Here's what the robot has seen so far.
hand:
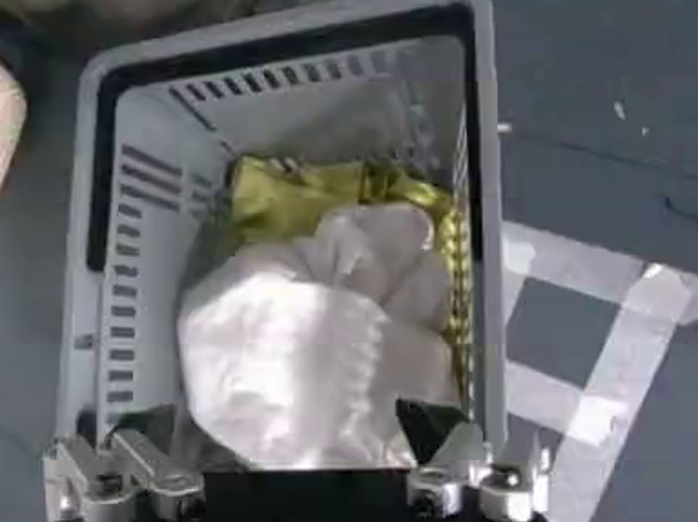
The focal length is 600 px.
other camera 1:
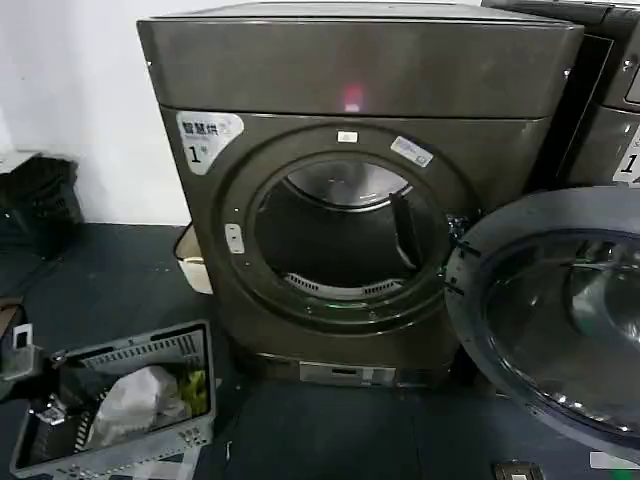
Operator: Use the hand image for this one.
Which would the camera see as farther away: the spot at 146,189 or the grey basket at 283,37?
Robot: spot at 146,189
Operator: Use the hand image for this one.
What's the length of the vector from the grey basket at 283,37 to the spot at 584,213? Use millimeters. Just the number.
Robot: 302
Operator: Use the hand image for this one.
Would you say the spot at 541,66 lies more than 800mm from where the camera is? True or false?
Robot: False
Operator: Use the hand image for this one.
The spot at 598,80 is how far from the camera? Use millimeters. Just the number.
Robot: 559
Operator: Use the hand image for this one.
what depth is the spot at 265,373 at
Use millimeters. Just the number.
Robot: 468
